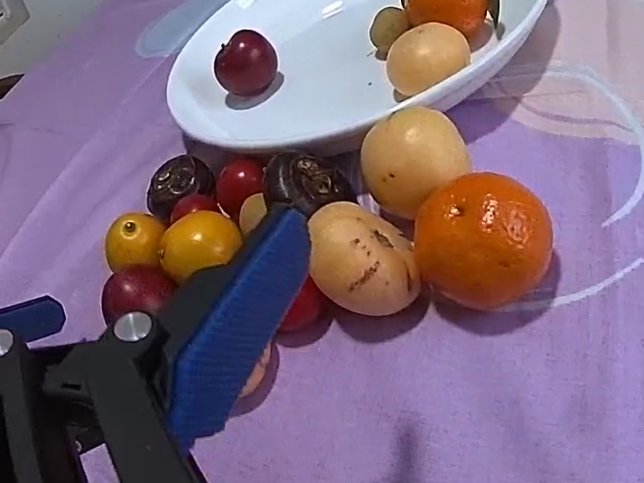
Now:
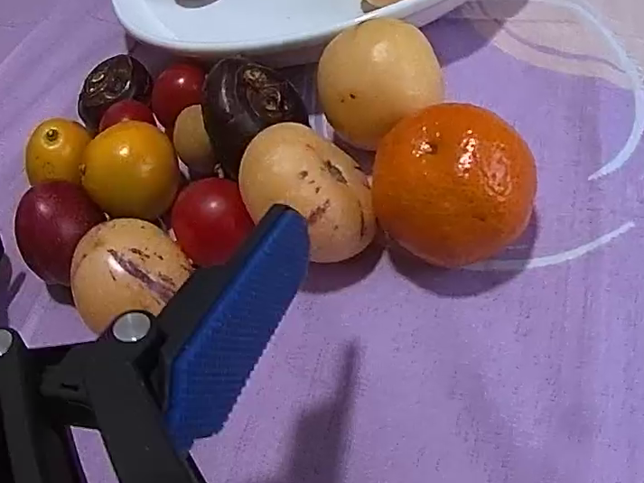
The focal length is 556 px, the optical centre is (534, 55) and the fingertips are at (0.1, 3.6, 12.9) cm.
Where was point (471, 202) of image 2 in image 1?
[495, 252]
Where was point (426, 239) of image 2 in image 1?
[462, 287]
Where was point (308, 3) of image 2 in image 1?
[346, 97]
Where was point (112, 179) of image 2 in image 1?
[189, 259]
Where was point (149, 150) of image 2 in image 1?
[219, 234]
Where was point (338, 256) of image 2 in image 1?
[390, 309]
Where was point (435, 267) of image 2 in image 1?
[474, 311]
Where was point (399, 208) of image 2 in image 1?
[437, 262]
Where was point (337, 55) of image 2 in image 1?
[375, 141]
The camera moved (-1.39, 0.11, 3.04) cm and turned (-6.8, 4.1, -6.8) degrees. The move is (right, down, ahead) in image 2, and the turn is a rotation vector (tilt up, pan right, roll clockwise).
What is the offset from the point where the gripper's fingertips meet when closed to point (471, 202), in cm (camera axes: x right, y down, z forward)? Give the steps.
Same point in image 1: (495, 252)
Lens distortion: small
With the camera's turn undone = (495, 252) rotated by (6.8, -4.1, 6.8) degrees = (438, 174)
Disparity in x = 438 - 471 = -33 px
Pixels from centre = 438 - 534 = -96 px
Depth = (focal length * move right - pixels from centre * move ahead) / disparity = (556 * (-1.39) - (-96) * 3.04) / (-33) = (-772.84 - (-291.84)) / (-33) = -481 / (-33) = 14.6 cm
Right of the camera = (x - centre x) * depth / focal length = (471 - 534) * 14.6 / 556 = -1.7 cm
Down from the camera = (y - centre y) * depth / focal length = (202 - 55) * 14.6 / 556 = 3.9 cm
Offset = (right, down, depth) - fingertips = (-1.7, 3.9, 14.6) - (0.1, 3.6, 12.9) = (-1.8, 0.3, 1.7) cm
Would the fingertips close on that exact spot? no
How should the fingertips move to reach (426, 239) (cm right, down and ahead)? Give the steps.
Same point in image 1: (462, 287)
Lens distortion: too large to triangulate
Estimated depth ~ 14.3 cm
Right of the camera ~ -2.9 cm
Down from the camera ~ 5.0 cm
Offset = (right, down, depth) - fingertips = (-2.9, 5.0, 14.3) - (0.1, 3.6, 12.9) = (-3.0, 1.4, 1.4) cm
Would the fingertips close on that exact spot? maybe
